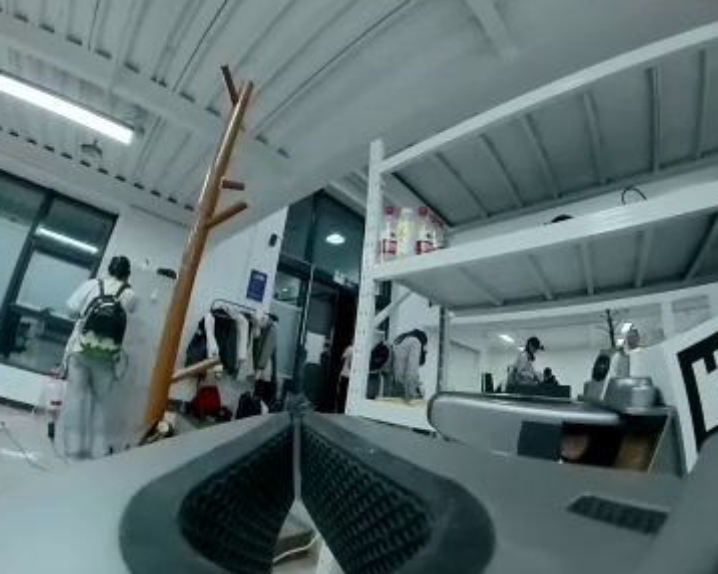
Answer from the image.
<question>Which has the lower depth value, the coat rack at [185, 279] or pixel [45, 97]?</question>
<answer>the coat rack at [185, 279]</answer>
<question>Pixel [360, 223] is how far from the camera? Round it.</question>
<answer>approx. 683 centimeters</answer>
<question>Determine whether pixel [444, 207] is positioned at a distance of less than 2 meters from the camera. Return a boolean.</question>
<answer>true</answer>
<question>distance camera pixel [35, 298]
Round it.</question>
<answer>approx. 230 centimeters</answer>
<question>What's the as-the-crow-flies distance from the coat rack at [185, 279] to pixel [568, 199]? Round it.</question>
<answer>approx. 147 centimeters</answer>
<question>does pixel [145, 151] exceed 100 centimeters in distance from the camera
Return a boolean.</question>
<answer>true</answer>
